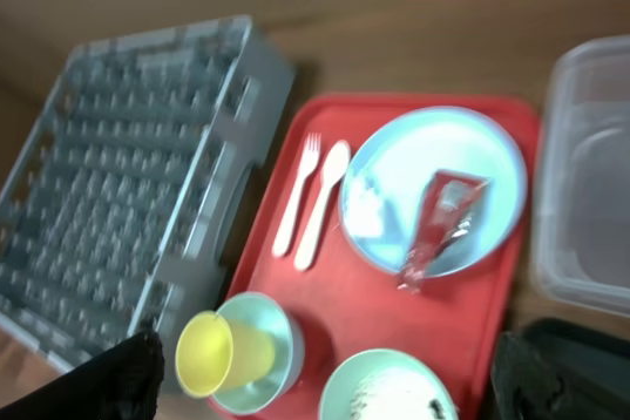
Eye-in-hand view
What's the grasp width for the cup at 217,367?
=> around 9.6 cm
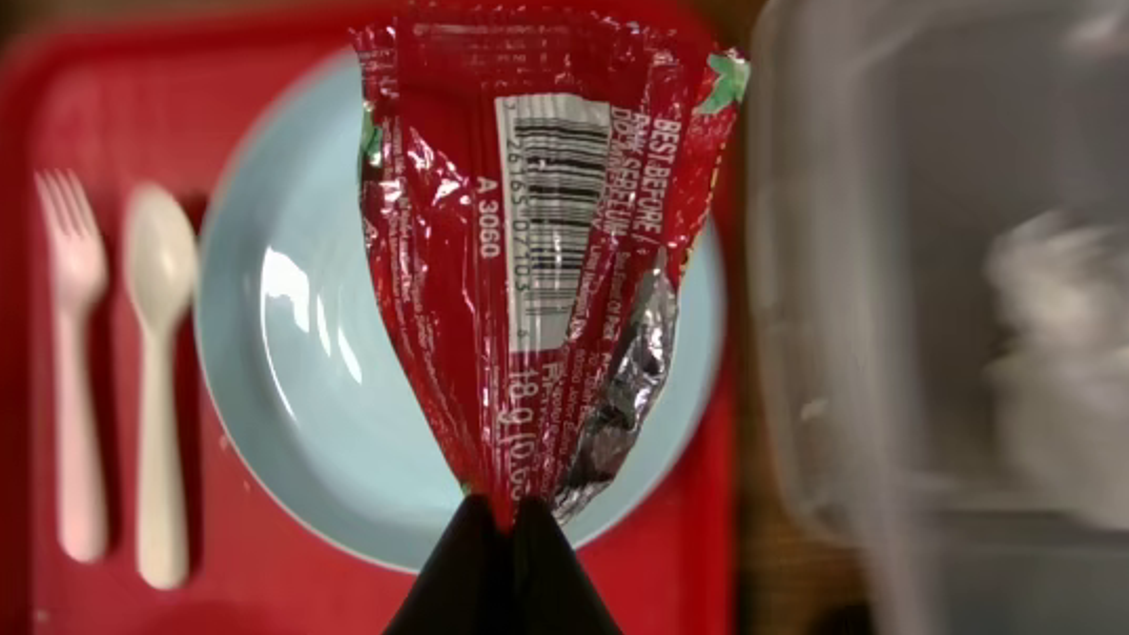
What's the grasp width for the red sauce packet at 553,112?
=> around 5.1 cm
